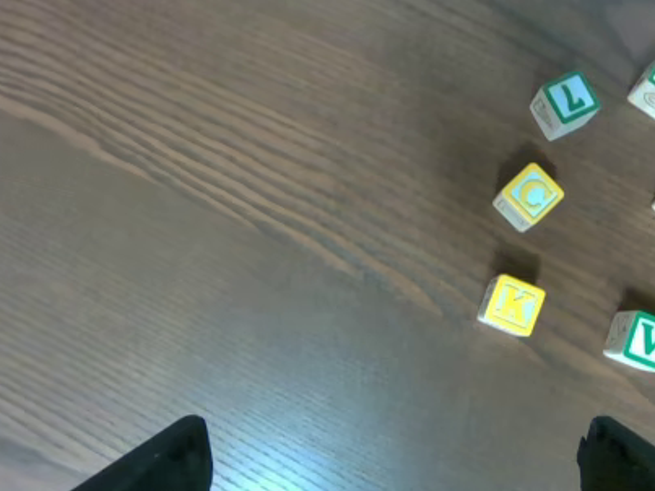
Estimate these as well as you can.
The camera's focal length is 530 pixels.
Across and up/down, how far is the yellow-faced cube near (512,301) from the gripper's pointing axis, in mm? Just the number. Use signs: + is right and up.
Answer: (73, -92)
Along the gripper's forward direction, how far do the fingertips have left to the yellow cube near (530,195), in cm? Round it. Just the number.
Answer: 25
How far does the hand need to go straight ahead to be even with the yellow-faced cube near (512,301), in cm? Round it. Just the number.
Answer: 21
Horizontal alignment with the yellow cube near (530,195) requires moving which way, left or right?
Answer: right
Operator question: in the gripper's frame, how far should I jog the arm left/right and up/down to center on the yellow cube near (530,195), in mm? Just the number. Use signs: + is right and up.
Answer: (87, -37)
